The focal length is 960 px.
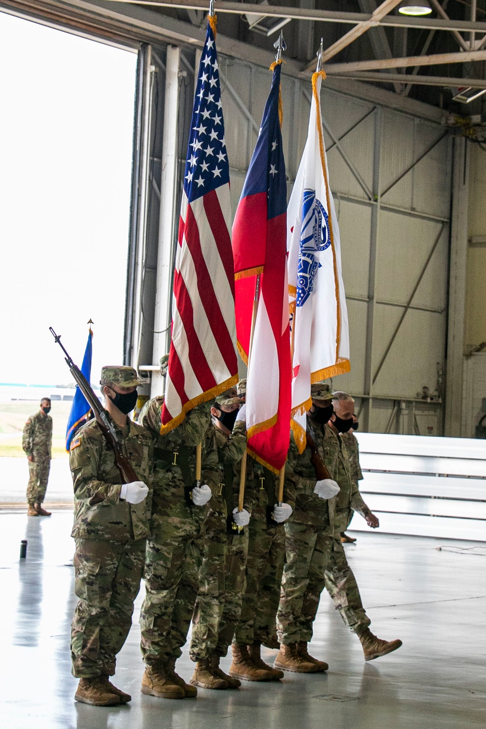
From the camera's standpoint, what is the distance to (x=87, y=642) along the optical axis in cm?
473

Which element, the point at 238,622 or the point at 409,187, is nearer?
the point at 238,622

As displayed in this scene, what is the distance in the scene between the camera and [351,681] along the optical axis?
5775 mm

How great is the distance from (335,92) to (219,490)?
15330mm

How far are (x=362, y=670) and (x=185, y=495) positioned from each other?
6.28 ft

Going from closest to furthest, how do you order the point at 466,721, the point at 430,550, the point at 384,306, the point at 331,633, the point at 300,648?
the point at 466,721
the point at 300,648
the point at 331,633
the point at 430,550
the point at 384,306

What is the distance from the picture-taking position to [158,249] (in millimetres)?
16827

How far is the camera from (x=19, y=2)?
48.8 ft

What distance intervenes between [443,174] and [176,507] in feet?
59.2

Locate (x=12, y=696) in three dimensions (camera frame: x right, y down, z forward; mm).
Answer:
(-1209, 1744, 5045)

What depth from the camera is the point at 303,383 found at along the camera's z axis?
254 inches

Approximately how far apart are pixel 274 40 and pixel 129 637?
1391 cm

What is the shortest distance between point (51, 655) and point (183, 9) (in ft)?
42.9

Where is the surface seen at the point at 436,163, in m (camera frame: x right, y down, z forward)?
(4.35, -4.51, 21.54)

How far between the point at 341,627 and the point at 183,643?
9.57 feet

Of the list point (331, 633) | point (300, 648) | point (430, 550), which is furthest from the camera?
point (430, 550)

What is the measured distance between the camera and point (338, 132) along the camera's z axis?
63.8 ft

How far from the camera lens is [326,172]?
716 centimetres

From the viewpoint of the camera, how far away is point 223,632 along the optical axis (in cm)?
544

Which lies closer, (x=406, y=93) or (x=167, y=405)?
(x=167, y=405)

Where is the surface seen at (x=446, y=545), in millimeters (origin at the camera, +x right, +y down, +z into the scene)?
(3055, 2727, 14430)

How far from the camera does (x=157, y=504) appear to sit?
512cm

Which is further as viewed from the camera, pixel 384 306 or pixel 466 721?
pixel 384 306
